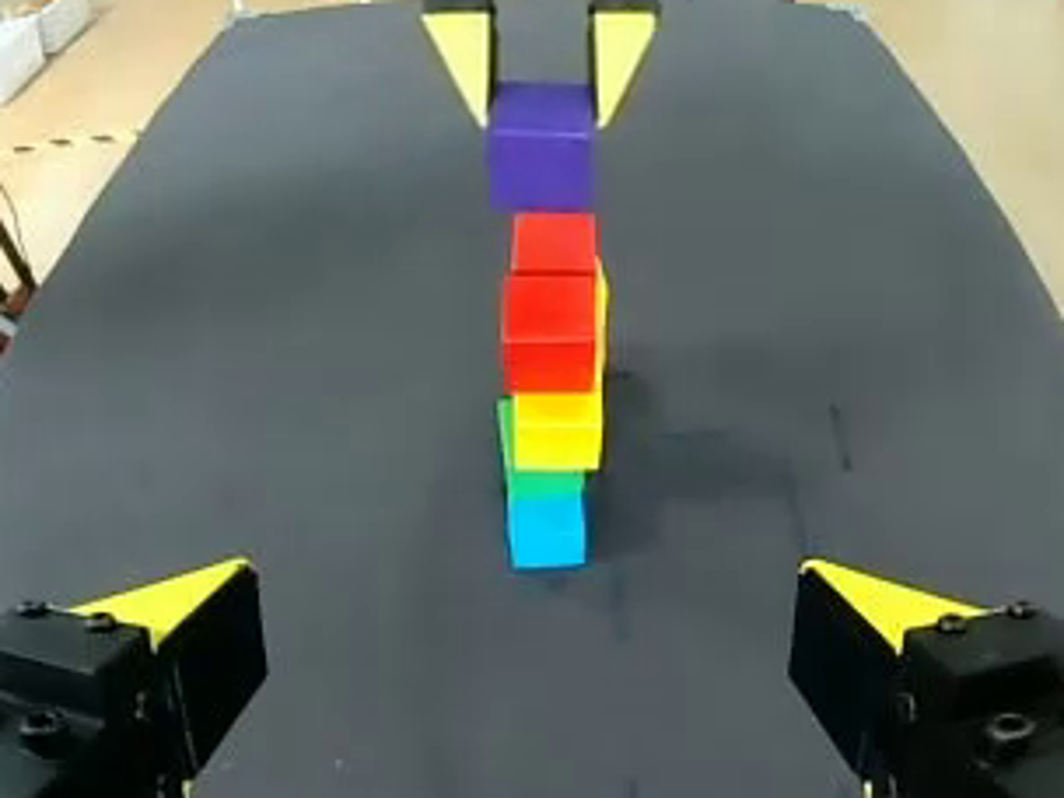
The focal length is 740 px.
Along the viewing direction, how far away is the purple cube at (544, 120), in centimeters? About 21.5 cm
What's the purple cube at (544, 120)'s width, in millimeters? About 30 mm
